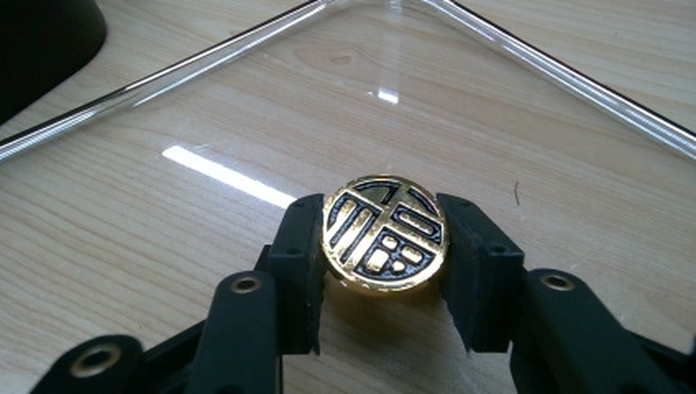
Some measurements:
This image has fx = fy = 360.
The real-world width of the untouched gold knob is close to 2.8 centimetres.
